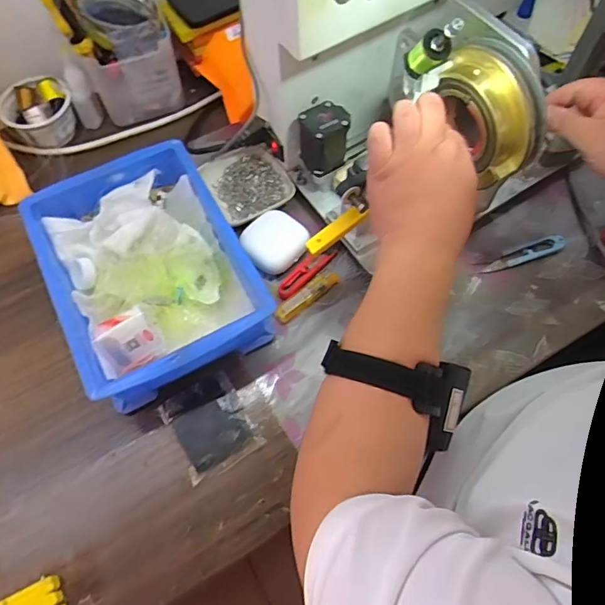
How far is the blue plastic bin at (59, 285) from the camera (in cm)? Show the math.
Edge pixels: (86, 170), (192, 372)
True size across the view: about 23.4 cm
Apparent size = sqrt((192 - 86)^2 + (372 - 170)^2) = 228 px
Focal length: about 500 px
Distance from the camera = focal length * true size / apparent size = 500 * 23.4 / 228 = 51.3 cm
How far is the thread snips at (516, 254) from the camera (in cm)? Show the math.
Edge pixels: (479, 270), (565, 241)
True size across the view: about 10.0 cm
Apparent size = sqrt((565 - 479)^2 + (270 - 241)^2) = 91 px
Distance from the camera = focal length * true size / apparent size = 500 * 10.0 / 91 = 54.9 cm
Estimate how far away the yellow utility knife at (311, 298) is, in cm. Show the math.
Edge pixels: (276, 319), (336, 274)
True size across the view: about 7.9 cm
Apparent size = sqrt((336 - 276)^2 + (319 - 274)^2) = 75 px
Distance from the camera = focal length * true size / apparent size = 500 * 7.9 / 75 = 52.7 cm
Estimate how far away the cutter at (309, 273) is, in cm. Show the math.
Edge pixels: (282, 300), (334, 249)
True size across the view: about 7.9 cm
Apparent size = sqrt((334 - 282)^2 + (300 - 249)^2) = 73 px
Distance from the camera = focal length * true size / apparent size = 500 * 7.9 / 73 = 54.1 cm
